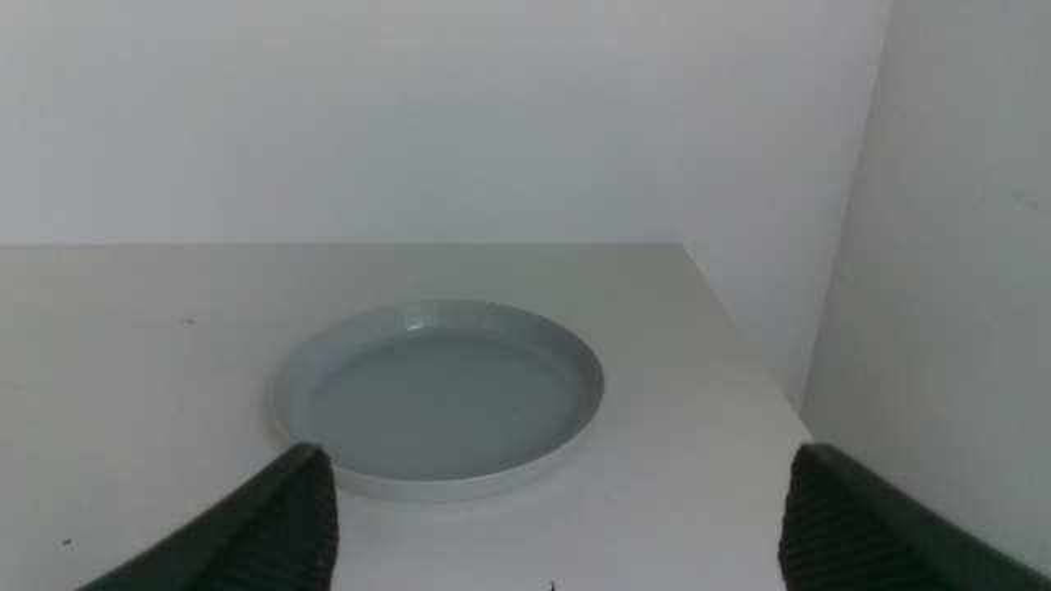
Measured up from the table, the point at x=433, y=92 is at 13 cm.
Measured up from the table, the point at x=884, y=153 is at 9 cm.
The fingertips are 17 cm off the table.
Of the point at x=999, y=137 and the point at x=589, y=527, the point at x=589, y=527 is lower.
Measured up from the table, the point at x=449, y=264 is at 0 cm.
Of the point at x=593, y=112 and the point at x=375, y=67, the point at x=593, y=112 is lower.
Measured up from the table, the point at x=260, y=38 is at 17 cm.
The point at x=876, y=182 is 7 cm above the table.
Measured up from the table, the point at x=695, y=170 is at 7 cm.
